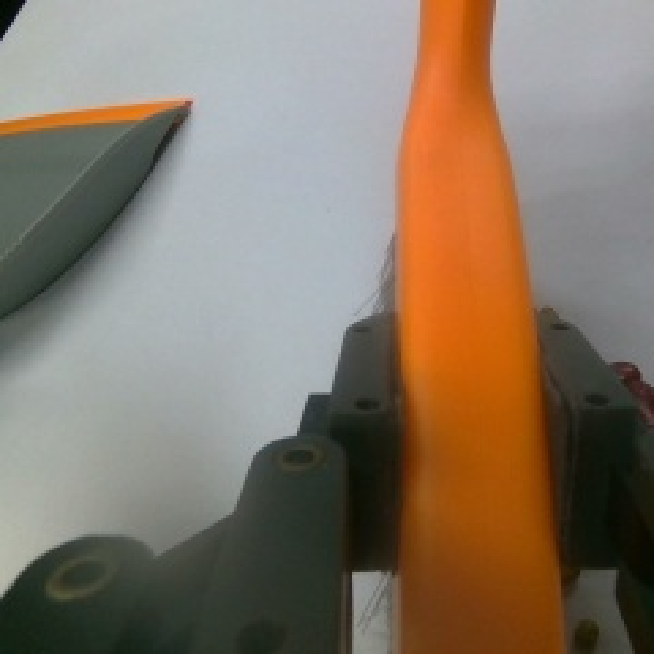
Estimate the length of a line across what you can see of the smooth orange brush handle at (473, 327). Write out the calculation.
Actual size ≈ 1.9 cm
Opposite edges: (401, 327), (532, 327)
Apparent size = 532 - 401 = 131 px
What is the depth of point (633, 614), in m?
0.07
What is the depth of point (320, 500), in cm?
6.2
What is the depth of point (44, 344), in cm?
24.7
